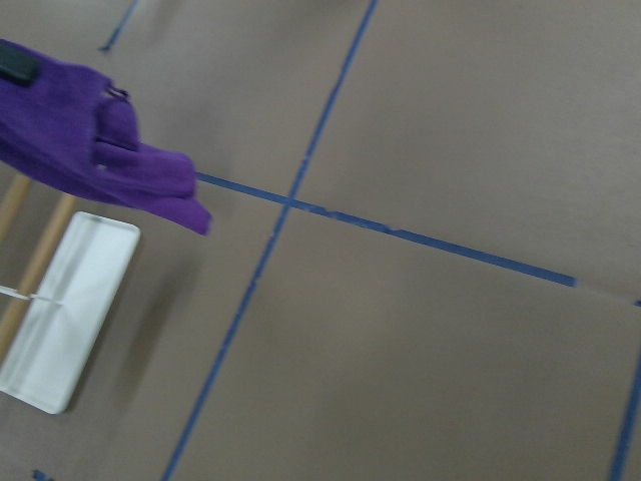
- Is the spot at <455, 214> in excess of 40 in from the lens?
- no
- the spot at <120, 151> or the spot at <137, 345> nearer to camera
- the spot at <120, 151>
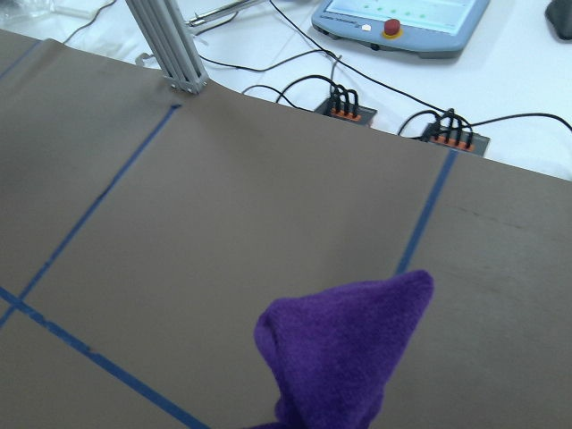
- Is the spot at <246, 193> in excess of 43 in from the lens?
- no
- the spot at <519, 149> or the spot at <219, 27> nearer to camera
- the spot at <519, 149>
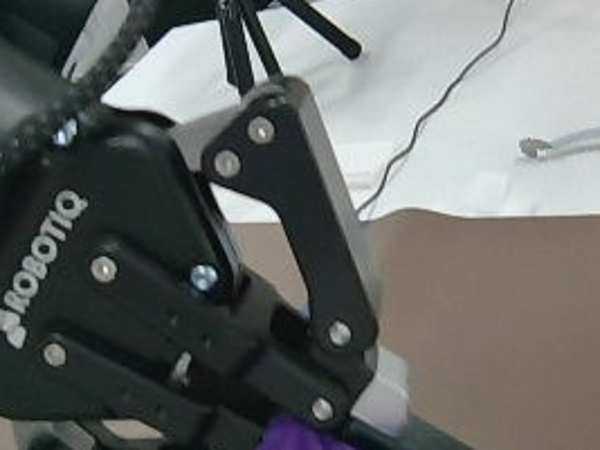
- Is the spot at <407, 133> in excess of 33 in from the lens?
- yes
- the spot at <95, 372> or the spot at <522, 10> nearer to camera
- the spot at <95, 372>
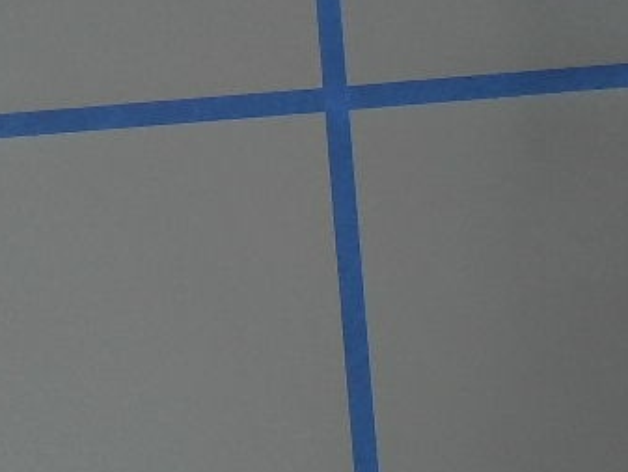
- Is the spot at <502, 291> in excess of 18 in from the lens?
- no
